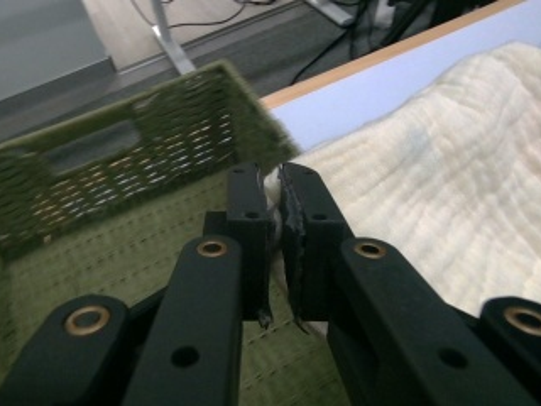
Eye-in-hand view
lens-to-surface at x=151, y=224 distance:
351 millimeters
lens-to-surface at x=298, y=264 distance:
87 millimeters
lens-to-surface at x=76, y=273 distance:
324 millimeters
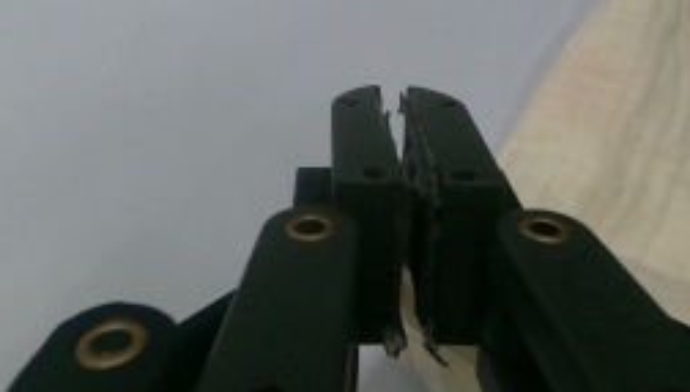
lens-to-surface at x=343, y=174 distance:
85 millimeters
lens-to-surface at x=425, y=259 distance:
90 millimeters
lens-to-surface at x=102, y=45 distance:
206 millimeters
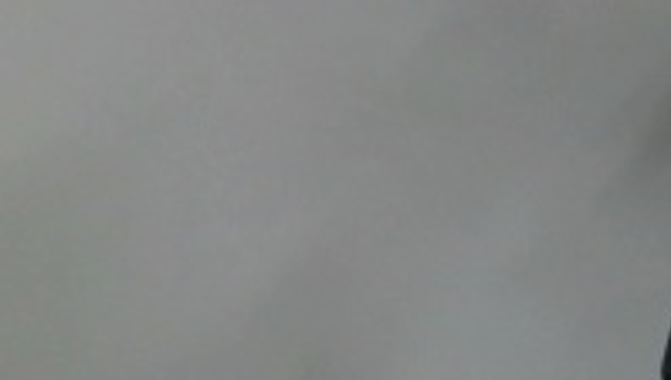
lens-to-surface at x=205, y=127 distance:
243 millimeters
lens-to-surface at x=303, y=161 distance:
240 millimeters
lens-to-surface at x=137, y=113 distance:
243 millimeters
